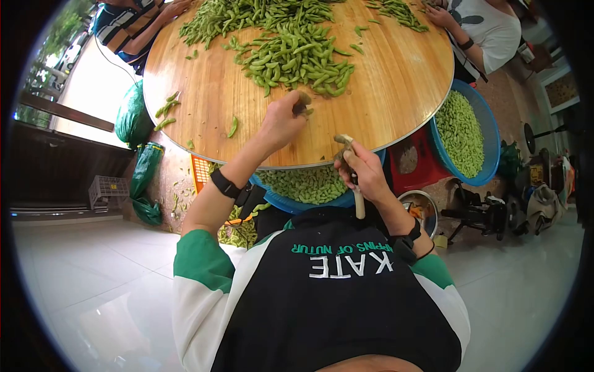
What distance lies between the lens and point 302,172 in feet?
1.936

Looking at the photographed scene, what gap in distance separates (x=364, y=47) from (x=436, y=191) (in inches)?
44.99

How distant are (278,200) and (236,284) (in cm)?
34.8

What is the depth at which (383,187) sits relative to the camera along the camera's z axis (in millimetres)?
304

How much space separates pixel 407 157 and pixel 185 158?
158.6 cm

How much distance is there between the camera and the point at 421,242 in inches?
12.55

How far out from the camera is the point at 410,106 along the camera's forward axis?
37.6 cm

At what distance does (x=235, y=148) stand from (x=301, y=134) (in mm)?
149

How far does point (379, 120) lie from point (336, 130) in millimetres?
102

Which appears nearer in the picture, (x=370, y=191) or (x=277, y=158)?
(x=370, y=191)

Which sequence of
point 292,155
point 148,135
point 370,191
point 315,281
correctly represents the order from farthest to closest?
point 148,135
point 292,155
point 370,191
point 315,281

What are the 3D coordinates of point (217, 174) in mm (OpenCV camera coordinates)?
(-143, -8, 311)

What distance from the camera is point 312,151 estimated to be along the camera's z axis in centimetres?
38.6

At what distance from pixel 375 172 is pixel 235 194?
0.244 metres

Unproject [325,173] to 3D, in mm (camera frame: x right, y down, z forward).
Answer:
(78, -18, 585)

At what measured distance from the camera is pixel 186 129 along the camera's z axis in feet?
1.353

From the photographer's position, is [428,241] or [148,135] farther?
[148,135]

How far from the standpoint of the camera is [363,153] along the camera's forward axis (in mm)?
312

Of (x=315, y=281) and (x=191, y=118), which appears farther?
(x=191, y=118)

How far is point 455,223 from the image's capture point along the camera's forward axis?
107.2 cm

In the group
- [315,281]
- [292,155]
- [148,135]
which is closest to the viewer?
[315,281]

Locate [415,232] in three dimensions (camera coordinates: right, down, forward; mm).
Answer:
(232, 107, 321)

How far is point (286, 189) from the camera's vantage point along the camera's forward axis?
57.8 cm
